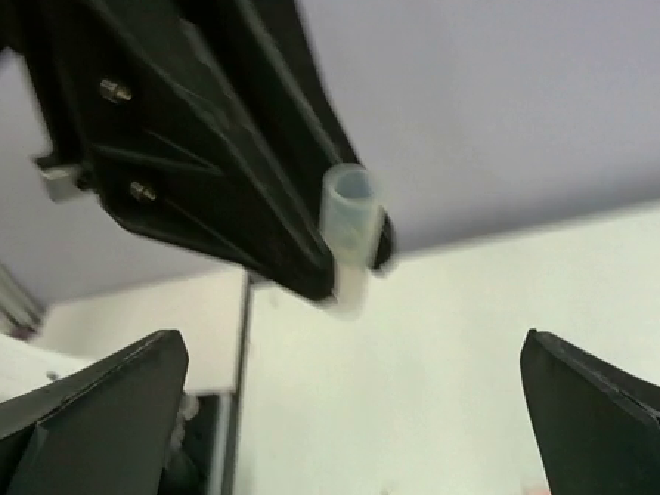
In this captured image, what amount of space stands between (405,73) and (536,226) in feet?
0.867

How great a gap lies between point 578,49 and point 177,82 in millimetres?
528

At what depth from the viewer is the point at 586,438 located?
10.3 cm

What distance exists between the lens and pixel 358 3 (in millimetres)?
526

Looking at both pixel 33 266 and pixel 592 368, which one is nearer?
pixel 592 368

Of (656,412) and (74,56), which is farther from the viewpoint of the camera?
(74,56)

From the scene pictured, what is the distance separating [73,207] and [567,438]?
664 mm

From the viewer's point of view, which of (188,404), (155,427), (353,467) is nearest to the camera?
(155,427)

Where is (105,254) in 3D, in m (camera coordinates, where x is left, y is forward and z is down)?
(0.276, 0.723, 0.009)

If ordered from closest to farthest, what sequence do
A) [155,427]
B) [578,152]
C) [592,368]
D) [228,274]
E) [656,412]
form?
[656,412] → [592,368] → [155,427] → [578,152] → [228,274]

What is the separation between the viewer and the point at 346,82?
0.575 m

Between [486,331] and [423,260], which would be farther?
[423,260]

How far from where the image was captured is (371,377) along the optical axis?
569 millimetres

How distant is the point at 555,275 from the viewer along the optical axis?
605 mm

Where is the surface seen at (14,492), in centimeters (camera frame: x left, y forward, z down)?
(4.2, 7.7, 3.2)

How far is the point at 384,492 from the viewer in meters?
0.480

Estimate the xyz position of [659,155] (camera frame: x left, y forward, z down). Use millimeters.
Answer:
(-370, 641, -103)

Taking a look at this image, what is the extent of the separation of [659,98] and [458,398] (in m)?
0.376

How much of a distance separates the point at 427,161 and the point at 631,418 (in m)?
0.569

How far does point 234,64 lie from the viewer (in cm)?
15.8

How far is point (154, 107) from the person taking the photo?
0.502 feet

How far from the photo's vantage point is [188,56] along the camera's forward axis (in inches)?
5.43

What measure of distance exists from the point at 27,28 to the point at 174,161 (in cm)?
5.1
